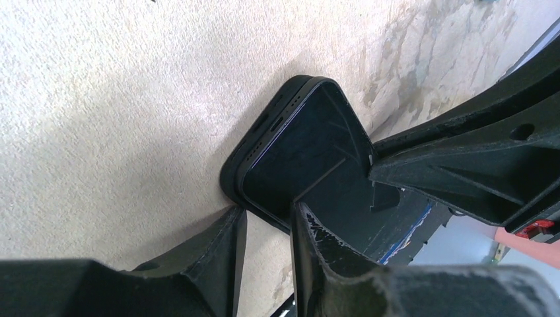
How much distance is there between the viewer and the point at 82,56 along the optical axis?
90mm

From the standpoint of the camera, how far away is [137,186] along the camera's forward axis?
115 mm

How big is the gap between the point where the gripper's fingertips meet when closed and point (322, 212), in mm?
41

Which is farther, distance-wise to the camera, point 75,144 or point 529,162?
point 529,162

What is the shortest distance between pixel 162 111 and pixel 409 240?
0.28m

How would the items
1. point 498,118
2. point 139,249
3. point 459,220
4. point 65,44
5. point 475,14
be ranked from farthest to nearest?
1. point 459,220
2. point 475,14
3. point 498,118
4. point 139,249
5. point 65,44

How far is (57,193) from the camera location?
9.8 cm

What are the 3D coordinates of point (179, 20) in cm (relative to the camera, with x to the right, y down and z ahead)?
(-3.9, -5.2, 10.4)

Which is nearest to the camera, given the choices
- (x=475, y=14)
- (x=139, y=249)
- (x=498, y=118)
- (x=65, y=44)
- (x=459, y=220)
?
(x=65, y=44)

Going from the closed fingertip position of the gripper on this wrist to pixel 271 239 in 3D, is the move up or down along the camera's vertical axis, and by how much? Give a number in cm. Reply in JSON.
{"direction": "down", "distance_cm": 2.3}

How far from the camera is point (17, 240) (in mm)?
96

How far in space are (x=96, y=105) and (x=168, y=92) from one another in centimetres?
2.5

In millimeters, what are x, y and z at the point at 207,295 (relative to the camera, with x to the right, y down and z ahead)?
(-19, 33, 70)

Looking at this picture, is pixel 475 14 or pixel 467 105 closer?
pixel 467 105

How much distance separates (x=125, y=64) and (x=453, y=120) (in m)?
0.16

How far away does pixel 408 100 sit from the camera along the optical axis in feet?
0.72

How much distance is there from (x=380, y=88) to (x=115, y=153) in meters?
0.16

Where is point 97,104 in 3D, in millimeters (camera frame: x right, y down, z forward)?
(-64, -20, 97)

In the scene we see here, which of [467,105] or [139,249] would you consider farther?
[467,105]

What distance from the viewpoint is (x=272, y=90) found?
13.9cm

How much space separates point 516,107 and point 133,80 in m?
0.17

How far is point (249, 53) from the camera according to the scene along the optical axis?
0.411 feet

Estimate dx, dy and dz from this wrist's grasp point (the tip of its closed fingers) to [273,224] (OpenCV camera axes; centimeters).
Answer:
(0.2, 0.9, 0.5)

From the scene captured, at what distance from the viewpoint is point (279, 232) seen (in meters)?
0.18

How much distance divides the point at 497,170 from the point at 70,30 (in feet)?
0.65

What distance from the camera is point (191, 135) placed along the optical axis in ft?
0.40

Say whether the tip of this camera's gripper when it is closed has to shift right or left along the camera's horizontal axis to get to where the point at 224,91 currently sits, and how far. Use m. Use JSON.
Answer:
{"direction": "left", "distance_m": 0.019}
